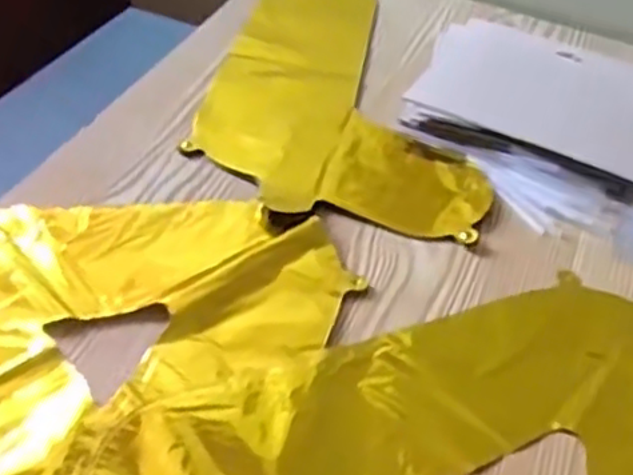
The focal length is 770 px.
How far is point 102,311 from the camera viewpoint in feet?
1.630

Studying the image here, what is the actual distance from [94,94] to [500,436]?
0.504 metres

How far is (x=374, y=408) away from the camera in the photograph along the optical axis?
1.491ft

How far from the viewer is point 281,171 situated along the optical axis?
60.3cm

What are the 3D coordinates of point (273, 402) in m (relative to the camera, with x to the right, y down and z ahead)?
(-0.025, 0.095, 0.452)

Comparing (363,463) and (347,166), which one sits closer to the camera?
(363,463)

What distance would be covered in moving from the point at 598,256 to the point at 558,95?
0.736 ft

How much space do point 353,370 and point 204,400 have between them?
9.0 centimetres

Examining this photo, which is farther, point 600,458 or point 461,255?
point 461,255

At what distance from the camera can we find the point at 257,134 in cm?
63.8

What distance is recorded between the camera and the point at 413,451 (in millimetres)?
437

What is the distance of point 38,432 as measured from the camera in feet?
1.419

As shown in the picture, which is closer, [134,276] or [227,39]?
[134,276]

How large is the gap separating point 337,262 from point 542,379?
0.515 feet

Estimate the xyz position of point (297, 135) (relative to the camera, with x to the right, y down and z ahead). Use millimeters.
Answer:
(-16, -86, 642)

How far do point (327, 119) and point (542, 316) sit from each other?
259mm

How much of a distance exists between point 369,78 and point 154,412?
1.345 feet

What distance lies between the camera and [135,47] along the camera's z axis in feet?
2.614

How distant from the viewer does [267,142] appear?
631 mm

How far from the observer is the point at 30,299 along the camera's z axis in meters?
0.491

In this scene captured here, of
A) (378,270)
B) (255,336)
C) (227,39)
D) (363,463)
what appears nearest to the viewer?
(363,463)

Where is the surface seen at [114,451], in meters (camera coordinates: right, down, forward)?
(-0.108, 0.114, 0.423)

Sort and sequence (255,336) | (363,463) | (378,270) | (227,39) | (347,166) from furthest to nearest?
1. (227,39)
2. (347,166)
3. (378,270)
4. (255,336)
5. (363,463)
